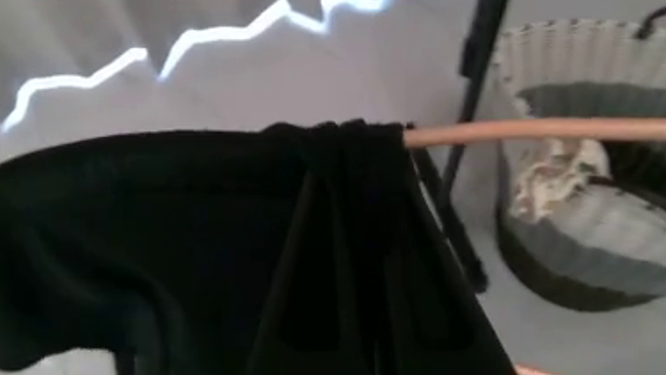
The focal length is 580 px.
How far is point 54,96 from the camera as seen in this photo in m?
1.387

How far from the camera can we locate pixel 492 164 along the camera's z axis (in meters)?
1.297

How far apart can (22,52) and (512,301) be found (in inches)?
46.94

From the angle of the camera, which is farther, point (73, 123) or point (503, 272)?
point (73, 123)

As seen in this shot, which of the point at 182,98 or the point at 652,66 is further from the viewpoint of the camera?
the point at 182,98

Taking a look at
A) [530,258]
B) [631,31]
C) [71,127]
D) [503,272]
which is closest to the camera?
[631,31]

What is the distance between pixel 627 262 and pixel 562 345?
0.318 metres

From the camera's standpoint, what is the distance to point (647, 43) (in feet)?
2.953

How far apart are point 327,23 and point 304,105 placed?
23.9 cm

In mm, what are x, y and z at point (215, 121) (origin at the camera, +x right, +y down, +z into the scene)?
(-280, -156, 1368)

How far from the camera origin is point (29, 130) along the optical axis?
4.430 ft

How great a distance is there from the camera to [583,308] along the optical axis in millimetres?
1135

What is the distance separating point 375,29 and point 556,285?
764 mm

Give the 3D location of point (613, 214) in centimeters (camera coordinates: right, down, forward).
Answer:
(37.0, 3.5, 78.3)

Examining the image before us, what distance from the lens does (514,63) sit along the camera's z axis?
0.953 m

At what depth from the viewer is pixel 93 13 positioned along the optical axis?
1240 millimetres

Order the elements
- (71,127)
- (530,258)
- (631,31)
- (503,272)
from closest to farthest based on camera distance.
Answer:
(631,31)
(530,258)
(503,272)
(71,127)

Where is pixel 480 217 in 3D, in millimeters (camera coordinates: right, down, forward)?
(311, 64, 1246)

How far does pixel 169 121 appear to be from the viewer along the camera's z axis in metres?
1.370

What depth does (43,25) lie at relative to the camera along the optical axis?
1219mm

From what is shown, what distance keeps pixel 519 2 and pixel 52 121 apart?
3.982ft

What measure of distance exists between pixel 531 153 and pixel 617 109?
39.9cm

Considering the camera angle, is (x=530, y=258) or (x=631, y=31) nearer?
(x=631, y=31)
